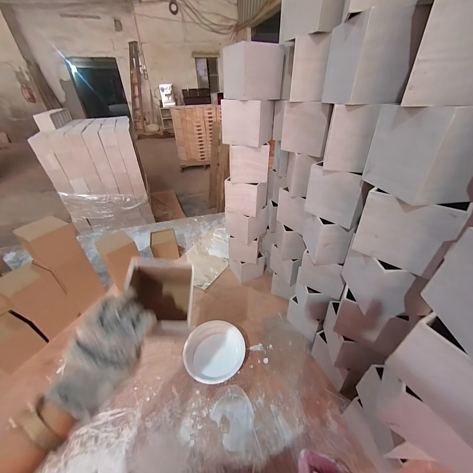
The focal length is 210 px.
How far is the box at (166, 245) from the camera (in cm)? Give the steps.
Edges: (170, 228), (170, 259)
Physical span ≈ 15.1 cm
Apparent span = 259 - 228 = 31 px
Distance = focal length * physical span / apparent span = 210 * 15.1 / 31 = 102.3 cm
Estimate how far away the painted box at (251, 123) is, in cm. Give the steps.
Edges: (221, 123), (273, 123)
Physical span ≈ 14.7 cm
Apparent span = 273 - 221 = 52 px
Distance = focal length * physical span / apparent span = 210 * 14.7 / 52 = 59.4 cm
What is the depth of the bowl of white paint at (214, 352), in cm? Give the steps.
Edges: (214, 320), (214, 384)
Physical span ≈ 19.2 cm
Apparent span = 384 - 320 = 64 px
Distance = focal length * physical span / apparent span = 210 * 19.2 / 64 = 63.0 cm
